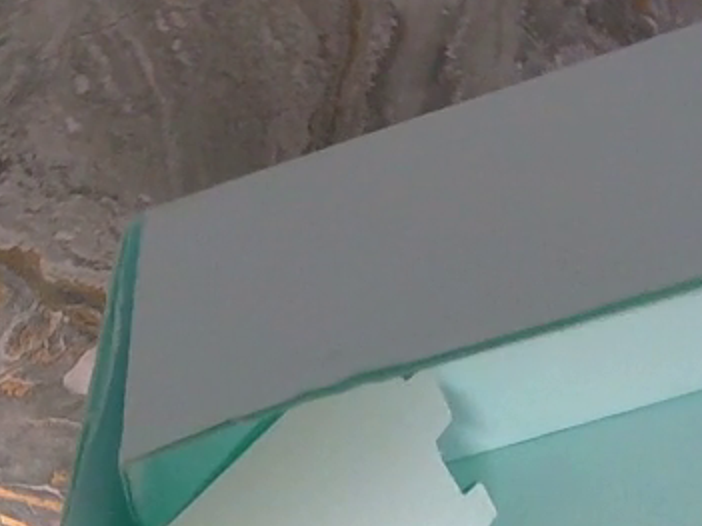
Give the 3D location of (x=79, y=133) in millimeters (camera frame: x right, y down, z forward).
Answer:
(-46, -22, 135)

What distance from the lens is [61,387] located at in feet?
0.47

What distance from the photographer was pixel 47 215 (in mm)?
136

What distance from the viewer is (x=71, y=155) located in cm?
13.5

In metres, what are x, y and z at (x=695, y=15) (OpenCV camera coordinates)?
(0.085, -0.061, 0.197)

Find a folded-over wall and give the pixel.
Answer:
(549, 195)

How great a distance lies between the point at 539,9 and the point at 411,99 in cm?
3.7

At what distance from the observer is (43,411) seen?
144 millimetres

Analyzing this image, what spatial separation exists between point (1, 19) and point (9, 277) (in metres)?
0.04

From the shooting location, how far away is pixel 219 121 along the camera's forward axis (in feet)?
0.48

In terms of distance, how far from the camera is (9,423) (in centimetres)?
14.2

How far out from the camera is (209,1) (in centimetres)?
14.0

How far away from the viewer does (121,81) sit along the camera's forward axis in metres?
0.14

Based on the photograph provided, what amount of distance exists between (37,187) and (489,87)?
0.312 feet
